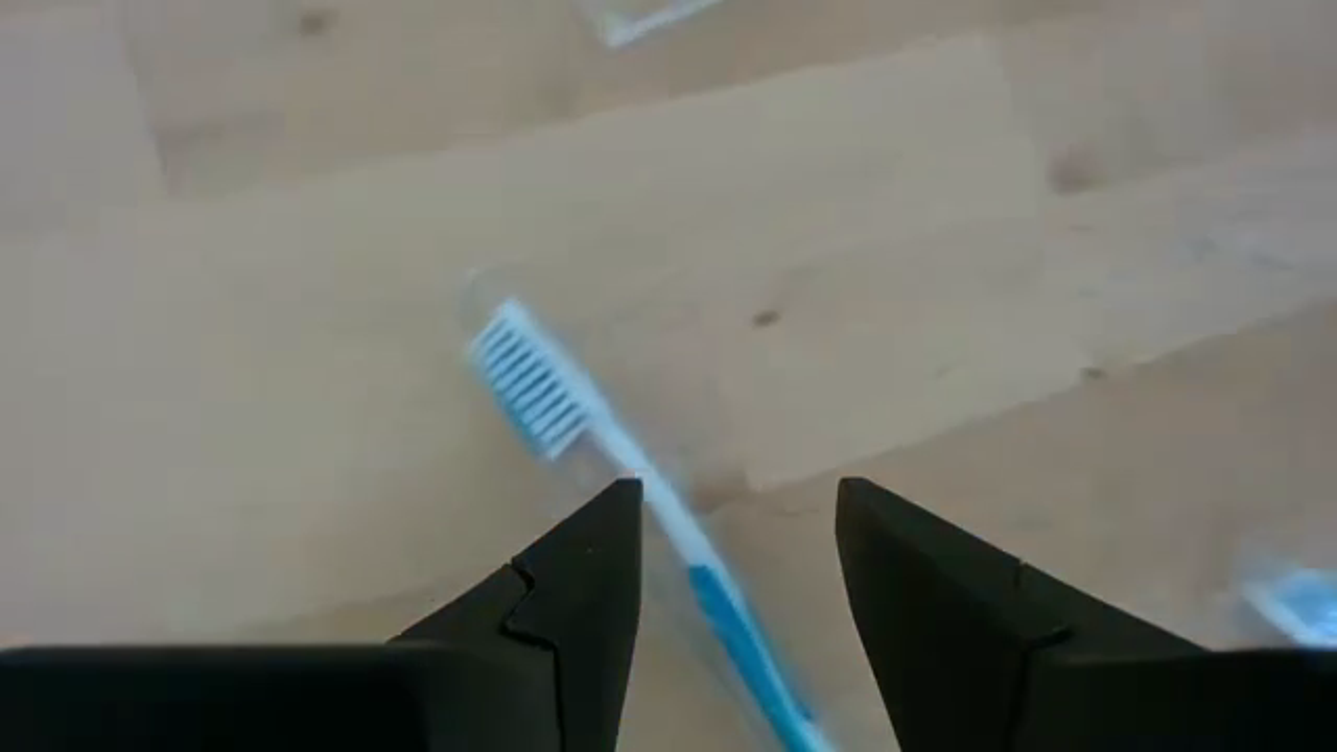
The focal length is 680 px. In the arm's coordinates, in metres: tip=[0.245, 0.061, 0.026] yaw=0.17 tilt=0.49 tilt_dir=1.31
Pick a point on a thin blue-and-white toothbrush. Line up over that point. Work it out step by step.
Thin blue-and-white toothbrush: pixel (665, 502)
Going straight down, the gripper lands at: (688, 488)
Offset right in the picture ≈ -0.004 m
Offset up in the picture ≈ -0.002 m
Picture right, in the arm's axes = (cos(yaw), sin(yaw)) = (cos(0.17), sin(0.17)) = (0.986, 0.169)
Picture up, in the arm's axes = (-sin(yaw), cos(yaw)) = (-0.169, 0.986)
Move = offset right · picture right + offset up · picture up = -0.004 · (0.986, 0.169) + (-0.002) · (-0.169, 0.986) = (-0.004, -0.003) m
New position = tip + move = (0.245, 0.061) + (-0.004, -0.003) = (0.241, 0.058) m
Length of the move = √((-0.004)² + (-0.003)²) = 0.005 m
Lined up already (within 0.02 m)? 0.005 < 0.02, so yes
